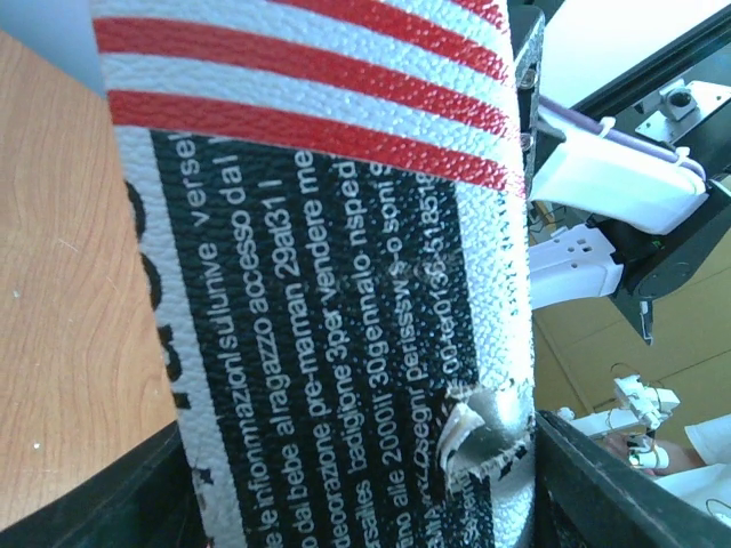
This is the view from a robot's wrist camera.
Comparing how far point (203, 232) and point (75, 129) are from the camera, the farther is point (75, 129).
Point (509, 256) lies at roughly 0.068 m from the camera.
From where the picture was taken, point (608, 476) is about 0.062 m away.
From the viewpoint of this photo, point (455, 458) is 0.070 m away.
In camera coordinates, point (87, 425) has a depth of 0.340 m.
